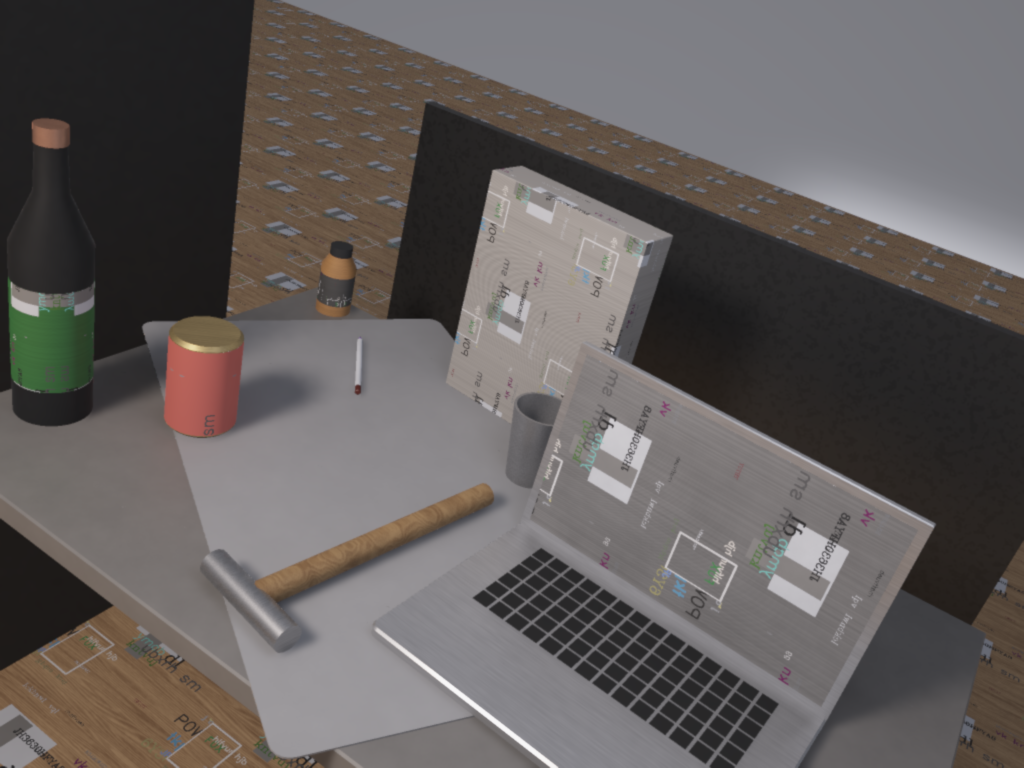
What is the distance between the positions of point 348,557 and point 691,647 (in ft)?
1.064

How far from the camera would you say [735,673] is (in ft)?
2.825

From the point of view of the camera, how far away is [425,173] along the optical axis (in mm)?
1471

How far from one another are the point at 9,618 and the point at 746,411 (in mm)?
1115

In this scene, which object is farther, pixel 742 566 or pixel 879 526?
pixel 742 566

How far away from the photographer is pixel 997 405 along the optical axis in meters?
1.138

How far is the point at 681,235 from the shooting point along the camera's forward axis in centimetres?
128.2

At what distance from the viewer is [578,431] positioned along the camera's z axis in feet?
3.028

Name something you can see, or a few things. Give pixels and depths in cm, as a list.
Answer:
- bottle (336,281): 128.9 cm

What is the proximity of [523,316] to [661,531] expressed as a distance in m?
0.335

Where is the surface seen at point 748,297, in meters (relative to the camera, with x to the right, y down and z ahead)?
(0.312, -0.114, 1.259)

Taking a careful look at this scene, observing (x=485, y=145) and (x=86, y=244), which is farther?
(x=485, y=145)

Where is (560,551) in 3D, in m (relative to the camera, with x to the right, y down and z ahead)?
(0.049, 0.168, 0.957)

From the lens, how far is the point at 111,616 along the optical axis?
5.199 ft

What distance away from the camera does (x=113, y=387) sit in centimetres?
105.3

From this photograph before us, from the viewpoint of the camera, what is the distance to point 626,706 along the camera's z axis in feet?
2.611

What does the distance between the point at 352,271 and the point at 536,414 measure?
377 millimetres
